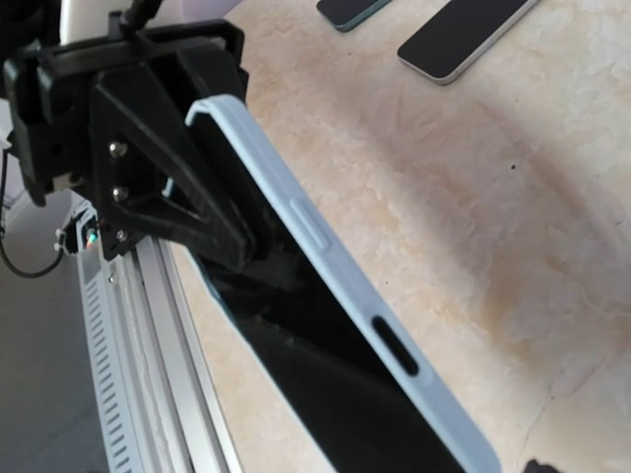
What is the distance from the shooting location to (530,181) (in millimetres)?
323

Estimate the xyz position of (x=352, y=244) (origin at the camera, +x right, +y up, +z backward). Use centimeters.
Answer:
(3.1, -0.6, -37.5)

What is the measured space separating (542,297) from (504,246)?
0.140 ft

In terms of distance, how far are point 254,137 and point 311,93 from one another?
1.159ft

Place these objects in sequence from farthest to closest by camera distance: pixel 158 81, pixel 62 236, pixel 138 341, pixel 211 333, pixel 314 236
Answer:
pixel 62 236 → pixel 138 341 → pixel 211 333 → pixel 158 81 → pixel 314 236

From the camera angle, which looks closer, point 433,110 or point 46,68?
point 46,68

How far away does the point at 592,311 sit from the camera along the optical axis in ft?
0.875

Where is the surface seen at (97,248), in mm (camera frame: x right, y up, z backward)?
(-244, -14, -549)

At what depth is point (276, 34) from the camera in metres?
0.563

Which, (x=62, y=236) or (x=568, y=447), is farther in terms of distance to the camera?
(x=62, y=236)

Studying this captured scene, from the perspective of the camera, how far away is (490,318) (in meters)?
0.297

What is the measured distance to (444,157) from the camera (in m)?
0.368

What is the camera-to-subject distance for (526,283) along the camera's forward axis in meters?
0.295

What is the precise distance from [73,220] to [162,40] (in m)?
0.490

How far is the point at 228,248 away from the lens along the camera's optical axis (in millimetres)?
158

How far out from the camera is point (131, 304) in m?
0.471

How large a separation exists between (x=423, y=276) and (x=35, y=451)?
1.390 ft

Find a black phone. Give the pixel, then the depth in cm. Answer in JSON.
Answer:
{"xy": [296, 379], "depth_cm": 16.7}
